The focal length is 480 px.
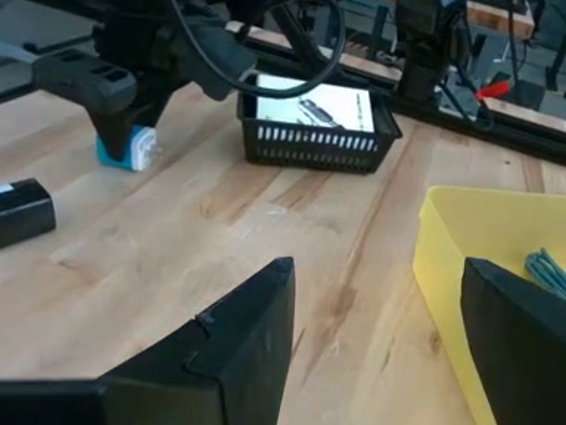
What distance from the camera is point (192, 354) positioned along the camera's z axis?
6.7 centimetres

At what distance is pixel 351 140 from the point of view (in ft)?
1.463

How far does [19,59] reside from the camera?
99.86 inches

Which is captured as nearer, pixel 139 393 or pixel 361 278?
pixel 139 393

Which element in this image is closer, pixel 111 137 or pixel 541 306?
pixel 541 306

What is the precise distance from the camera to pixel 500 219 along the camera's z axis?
0.364m

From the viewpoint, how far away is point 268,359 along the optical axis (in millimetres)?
83

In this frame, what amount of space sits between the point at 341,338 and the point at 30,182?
0.234m

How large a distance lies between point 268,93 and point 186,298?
0.555 ft

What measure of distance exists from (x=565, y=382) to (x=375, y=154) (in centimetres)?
40.6

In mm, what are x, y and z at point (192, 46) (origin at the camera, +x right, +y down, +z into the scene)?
(-63, -118, 348)

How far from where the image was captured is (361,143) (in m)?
0.447

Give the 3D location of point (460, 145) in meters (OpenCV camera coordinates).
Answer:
(0.222, -0.084, 0.576)

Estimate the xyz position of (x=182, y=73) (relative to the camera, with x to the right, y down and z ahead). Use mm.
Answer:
(-76, -107, 377)

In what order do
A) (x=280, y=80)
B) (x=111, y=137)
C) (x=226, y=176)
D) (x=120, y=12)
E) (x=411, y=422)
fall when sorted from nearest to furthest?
1. (x=411, y=422)
2. (x=120, y=12)
3. (x=111, y=137)
4. (x=226, y=176)
5. (x=280, y=80)

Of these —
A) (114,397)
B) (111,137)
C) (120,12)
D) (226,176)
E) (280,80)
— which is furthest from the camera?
(280,80)

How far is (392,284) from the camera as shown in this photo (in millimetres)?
356

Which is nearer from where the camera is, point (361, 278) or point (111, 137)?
point (361, 278)

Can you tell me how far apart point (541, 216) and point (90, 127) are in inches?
16.41

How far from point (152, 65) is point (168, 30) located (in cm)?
3.0

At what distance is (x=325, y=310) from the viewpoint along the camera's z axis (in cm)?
32.6

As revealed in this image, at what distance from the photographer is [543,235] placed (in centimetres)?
37.6
